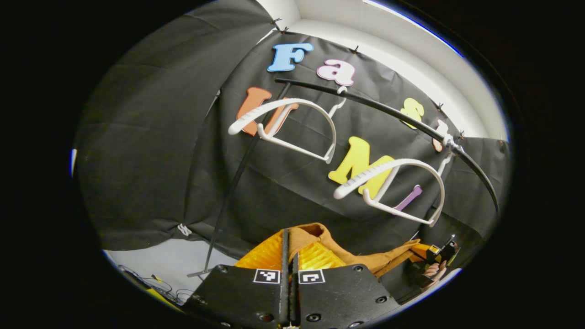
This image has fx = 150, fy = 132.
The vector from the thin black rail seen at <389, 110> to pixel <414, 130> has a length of 0.66m.
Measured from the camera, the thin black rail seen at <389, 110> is 0.20m away.
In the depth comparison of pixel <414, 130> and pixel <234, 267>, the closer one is pixel <234, 267>.
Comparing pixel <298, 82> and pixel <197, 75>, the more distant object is pixel <197, 75>.
